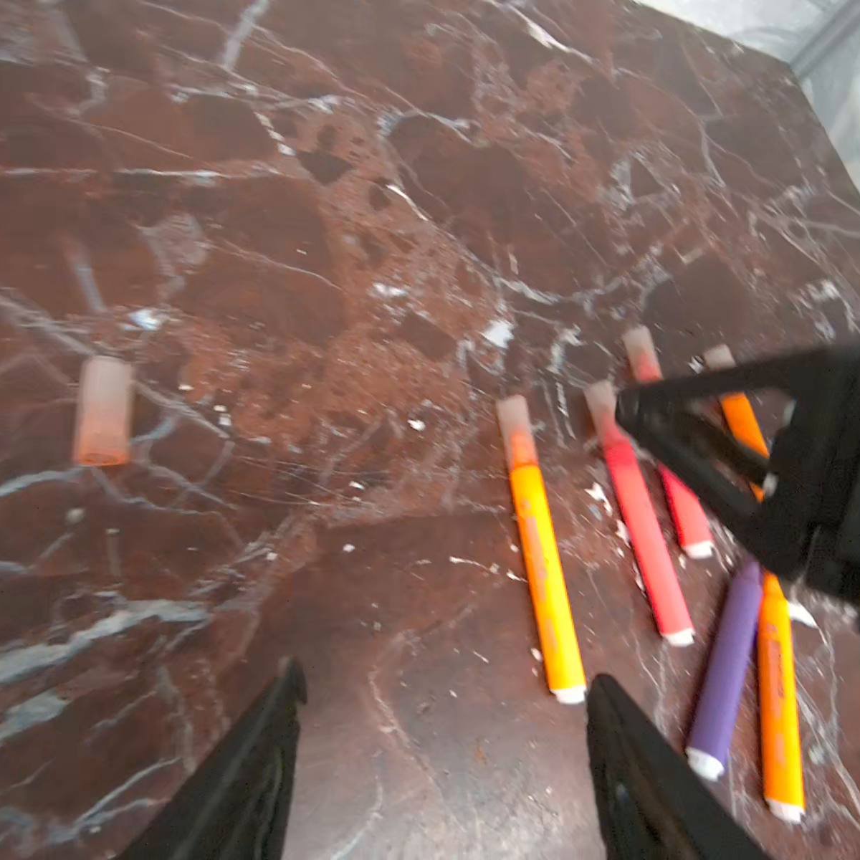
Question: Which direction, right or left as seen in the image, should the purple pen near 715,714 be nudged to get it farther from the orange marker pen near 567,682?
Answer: right

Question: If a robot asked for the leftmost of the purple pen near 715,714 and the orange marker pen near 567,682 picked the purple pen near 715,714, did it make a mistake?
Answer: yes

